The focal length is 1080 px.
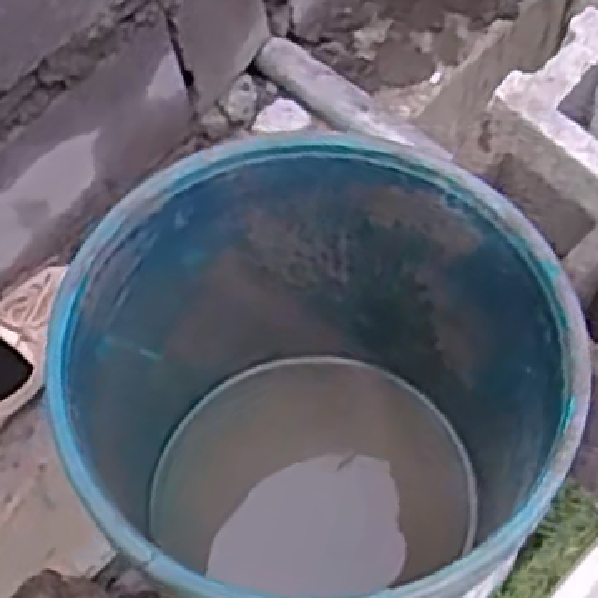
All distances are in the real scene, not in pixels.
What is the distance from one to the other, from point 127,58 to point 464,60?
1.448ft

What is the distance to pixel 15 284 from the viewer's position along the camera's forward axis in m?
1.118

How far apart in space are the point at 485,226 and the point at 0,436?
598 millimetres

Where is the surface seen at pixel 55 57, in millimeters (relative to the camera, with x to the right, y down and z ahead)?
(-215, -213, 983)

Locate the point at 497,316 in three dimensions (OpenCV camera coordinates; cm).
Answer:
(13.8, 1.2, 75.1)

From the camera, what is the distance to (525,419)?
80.8cm

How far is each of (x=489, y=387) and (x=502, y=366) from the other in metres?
0.035

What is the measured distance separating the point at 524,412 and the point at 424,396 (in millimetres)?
106

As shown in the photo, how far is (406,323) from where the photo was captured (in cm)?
84.4

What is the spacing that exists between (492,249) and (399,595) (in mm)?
246

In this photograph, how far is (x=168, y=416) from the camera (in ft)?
2.948

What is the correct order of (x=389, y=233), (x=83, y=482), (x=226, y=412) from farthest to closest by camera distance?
(x=226, y=412)
(x=389, y=233)
(x=83, y=482)

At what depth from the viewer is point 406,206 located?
72.9 cm

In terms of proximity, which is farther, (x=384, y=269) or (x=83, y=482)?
(x=384, y=269)

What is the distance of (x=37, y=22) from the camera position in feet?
3.093

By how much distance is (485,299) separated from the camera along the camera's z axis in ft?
2.454

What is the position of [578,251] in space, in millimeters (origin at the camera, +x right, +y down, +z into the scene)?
(217, -36, 840)

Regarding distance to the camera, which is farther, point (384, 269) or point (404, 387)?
point (404, 387)

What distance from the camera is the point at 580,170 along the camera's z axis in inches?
33.82

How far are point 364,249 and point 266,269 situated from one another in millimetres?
77

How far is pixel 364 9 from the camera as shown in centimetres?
133.5

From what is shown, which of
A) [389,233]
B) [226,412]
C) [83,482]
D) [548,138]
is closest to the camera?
[83,482]

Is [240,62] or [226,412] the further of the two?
[240,62]
